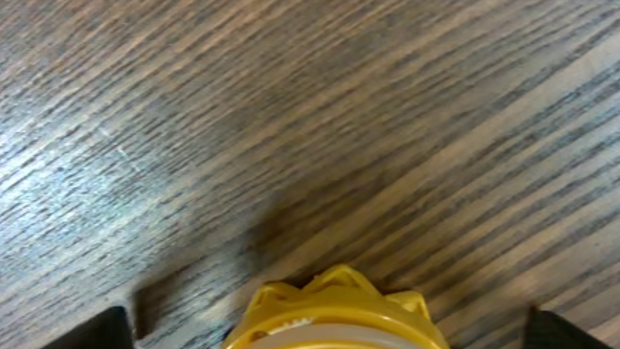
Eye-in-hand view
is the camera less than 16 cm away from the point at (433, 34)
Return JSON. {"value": true}
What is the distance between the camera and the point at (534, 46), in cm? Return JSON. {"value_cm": 7.8}
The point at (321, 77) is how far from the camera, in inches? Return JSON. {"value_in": 3.3}
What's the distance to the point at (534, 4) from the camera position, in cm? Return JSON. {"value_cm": 7.6}
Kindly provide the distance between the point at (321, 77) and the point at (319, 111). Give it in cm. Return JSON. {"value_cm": 0.6}
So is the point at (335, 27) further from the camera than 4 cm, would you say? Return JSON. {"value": true}
